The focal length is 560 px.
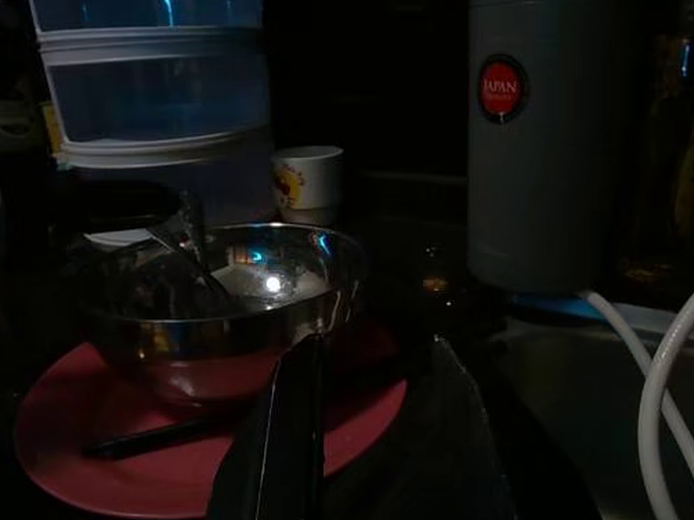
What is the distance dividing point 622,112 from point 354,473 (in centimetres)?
30.4

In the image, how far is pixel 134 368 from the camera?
0.885 feet

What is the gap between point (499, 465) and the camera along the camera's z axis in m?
0.073

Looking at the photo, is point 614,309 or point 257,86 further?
point 257,86

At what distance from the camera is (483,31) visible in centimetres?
39.5

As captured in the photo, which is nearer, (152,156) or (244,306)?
(244,306)

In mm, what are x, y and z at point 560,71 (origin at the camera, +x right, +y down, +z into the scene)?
(141, -125, 370)

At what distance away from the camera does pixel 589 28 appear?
35.8cm

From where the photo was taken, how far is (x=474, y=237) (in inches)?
18.38

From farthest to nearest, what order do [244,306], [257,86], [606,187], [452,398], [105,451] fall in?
[257,86] > [606,187] > [244,306] > [105,451] > [452,398]

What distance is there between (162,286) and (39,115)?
0.523 m

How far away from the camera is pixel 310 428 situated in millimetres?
78

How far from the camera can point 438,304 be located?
436 mm

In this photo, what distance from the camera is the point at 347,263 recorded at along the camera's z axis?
0.336 m

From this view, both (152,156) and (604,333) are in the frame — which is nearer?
(604,333)

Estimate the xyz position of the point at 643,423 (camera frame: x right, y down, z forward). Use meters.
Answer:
(0.167, 0.092, 0.312)

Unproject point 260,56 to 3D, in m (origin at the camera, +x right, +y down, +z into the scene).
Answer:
(-0.092, -0.217, 0.587)

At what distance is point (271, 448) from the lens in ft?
0.241

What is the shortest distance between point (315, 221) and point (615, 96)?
12.93 inches

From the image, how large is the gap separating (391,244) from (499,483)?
0.489 metres

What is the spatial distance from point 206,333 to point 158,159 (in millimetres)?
334

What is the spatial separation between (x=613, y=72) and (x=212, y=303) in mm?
306

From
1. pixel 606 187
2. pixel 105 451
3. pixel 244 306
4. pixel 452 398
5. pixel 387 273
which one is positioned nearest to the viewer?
pixel 452 398
